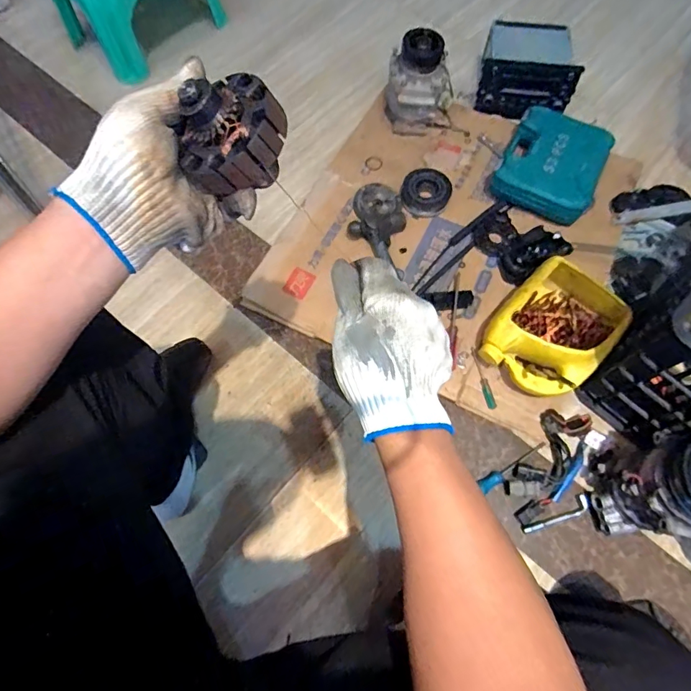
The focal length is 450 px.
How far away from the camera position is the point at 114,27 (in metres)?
1.149

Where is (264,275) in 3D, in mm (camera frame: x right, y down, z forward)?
(-161, -138, 891)

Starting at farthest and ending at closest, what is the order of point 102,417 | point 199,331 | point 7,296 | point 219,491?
point 199,331 → point 219,491 → point 102,417 → point 7,296

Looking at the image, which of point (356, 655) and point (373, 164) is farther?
point (373, 164)

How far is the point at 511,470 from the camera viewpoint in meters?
0.770

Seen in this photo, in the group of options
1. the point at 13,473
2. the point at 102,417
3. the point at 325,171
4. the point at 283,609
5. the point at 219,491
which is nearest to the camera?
the point at 13,473

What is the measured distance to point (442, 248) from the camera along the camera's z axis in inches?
37.51

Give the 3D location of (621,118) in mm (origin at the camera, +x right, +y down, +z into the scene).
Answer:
(693, -571, 1132)

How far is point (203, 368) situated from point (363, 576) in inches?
17.84

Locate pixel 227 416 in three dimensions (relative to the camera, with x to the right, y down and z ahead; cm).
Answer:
(-21.4, 12.8, 81.7)

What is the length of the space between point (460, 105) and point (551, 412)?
791 millimetres

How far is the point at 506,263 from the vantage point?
2.890 ft

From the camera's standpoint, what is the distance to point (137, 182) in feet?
0.935

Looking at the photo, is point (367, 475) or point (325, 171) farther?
point (325, 171)

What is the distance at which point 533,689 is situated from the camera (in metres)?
0.222

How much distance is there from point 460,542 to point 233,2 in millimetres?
1594

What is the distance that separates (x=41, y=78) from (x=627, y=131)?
150.4 centimetres

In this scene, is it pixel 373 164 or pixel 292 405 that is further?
pixel 373 164

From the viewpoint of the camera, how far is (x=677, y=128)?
110.5 centimetres

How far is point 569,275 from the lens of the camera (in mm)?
824

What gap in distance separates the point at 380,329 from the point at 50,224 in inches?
8.67

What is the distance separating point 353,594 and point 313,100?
3.621 feet

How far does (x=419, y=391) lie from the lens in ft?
1.025
